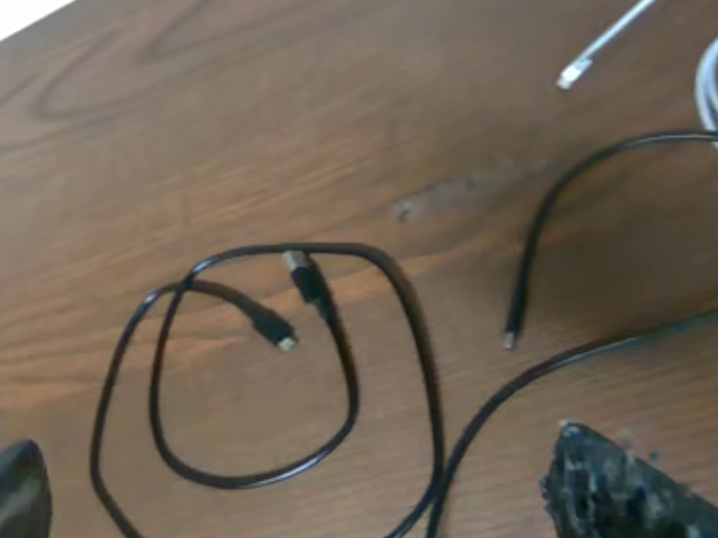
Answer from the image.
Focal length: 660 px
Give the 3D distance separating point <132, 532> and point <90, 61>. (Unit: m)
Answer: 0.357
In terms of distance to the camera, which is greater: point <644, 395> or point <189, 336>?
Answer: point <189, 336>
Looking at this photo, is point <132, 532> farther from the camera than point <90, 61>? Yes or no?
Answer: no
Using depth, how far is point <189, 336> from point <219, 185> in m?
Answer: 0.100
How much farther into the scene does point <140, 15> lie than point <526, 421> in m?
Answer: 0.196
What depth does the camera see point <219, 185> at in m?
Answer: 0.410
